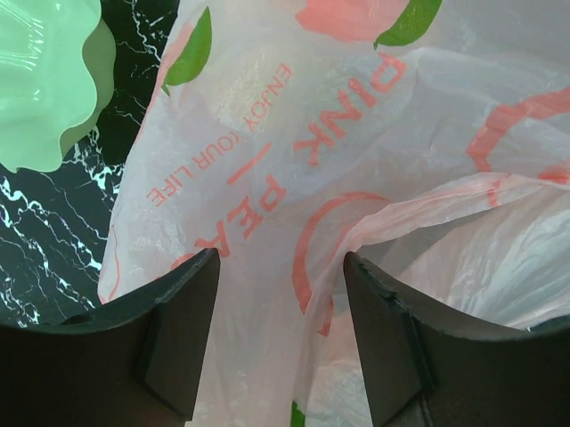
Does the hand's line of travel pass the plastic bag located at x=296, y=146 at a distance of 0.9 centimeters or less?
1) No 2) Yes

1) No

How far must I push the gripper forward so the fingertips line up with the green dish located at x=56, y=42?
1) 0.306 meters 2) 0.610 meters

1) 0.306 meters

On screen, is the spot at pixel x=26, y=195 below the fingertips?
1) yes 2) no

2) no

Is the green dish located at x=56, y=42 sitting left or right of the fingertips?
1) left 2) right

1) left

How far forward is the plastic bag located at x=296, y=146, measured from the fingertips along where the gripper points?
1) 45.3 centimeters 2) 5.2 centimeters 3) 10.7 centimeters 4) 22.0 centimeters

2) 5.2 centimeters

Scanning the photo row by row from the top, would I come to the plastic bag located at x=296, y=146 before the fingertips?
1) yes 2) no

1) yes

